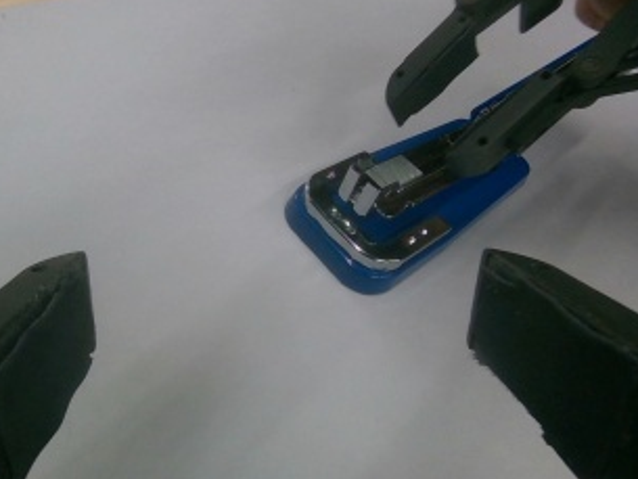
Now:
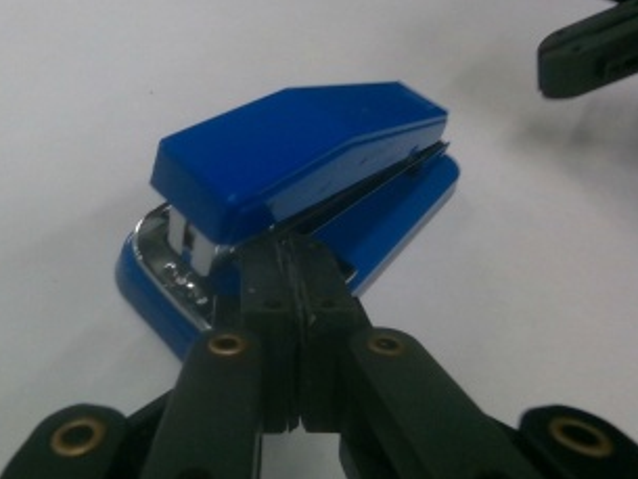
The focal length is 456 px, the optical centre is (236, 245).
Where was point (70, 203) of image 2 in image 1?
[248, 166]
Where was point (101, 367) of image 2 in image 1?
[282, 270]
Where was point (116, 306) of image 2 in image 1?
[286, 235]
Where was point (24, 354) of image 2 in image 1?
[234, 256]
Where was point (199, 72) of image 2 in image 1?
[327, 76]
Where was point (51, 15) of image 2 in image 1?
[213, 24]
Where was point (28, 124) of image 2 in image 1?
[211, 108]
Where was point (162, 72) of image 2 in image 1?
[299, 74]
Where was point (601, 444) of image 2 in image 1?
on the gripper
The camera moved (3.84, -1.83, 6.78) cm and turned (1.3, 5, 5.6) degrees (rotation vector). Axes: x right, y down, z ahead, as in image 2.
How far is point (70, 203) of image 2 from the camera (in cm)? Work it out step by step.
Same point in image 1: (248, 166)
Lens distortion: small
Corrected for the turn = (248, 166) rotated by (-1.3, -5, -5.6) degrees = (201, 178)
Parallax in x = 201 − 70 = 131 px
Pixels from centre = 201 − 236 = -35 px
Depth = (focal length × move right − pixels from centre × move ahead) ÷ parallax = (456 × 3.84 − (-35) × 6.78) ÷ 131 = (1751.04 − (-237.3)) ÷ 131 = 1988.34 ÷ 131 = 15.2 cm
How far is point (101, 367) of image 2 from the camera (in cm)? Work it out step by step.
Same point in image 1: (282, 270)
Lens distortion: small
Corrected for the turn = (282, 270) rotated by (-1.3, -5, -5.6) degrees = (245, 278)
Parallax in x = 245 − 101 = 144 px
Pixels from centre = 245 − 236 = 9 px
Depth = (focal length × move right − pixels from centre × move ahead) ÷ parallax = (456 × 3.84 − 9 × 6.78) ÷ 144 = (1751.04 − 61.02) ÷ 144 = 1690.02 ÷ 144 = 11.7 cm
